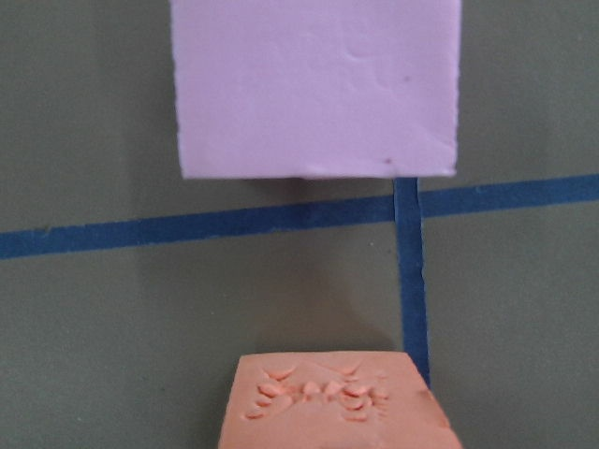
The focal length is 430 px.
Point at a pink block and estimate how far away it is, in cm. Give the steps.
Location: (317, 84)
Edge pixels: (176, 89), (458, 89)
Size in the image = 458 - 176 = 282 px
Actual size ≈ 6.2 cm
Distance = focal length * actual size / size in the image = 430 * 6.2 / 282 = 9.5 cm
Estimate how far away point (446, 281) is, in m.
0.164
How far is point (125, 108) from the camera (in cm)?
15.2
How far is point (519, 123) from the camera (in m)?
0.156
